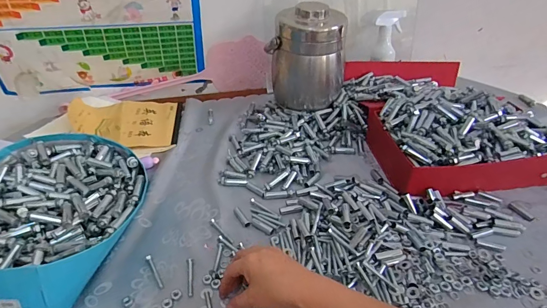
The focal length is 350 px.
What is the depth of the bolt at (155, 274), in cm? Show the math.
Edge pixels: (147, 255), (163, 288)
Actual size ≈ 5.2 cm
Size in pixels = √((163 − 147)² + (288 − 255)²) = 37 px
Distance = focal length × actual size ÷ size in pixels = 350 × 5.2 ÷ 37 = 49.2 cm
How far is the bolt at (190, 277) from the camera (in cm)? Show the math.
Edge pixels: (189, 258), (191, 297)
Actual size ≈ 5.5 cm
Size in pixels = √((191 − 189)² + (297 − 258)²) = 39 px
Distance = focal length × actual size ÷ size in pixels = 350 × 5.5 ÷ 39 = 49.4 cm
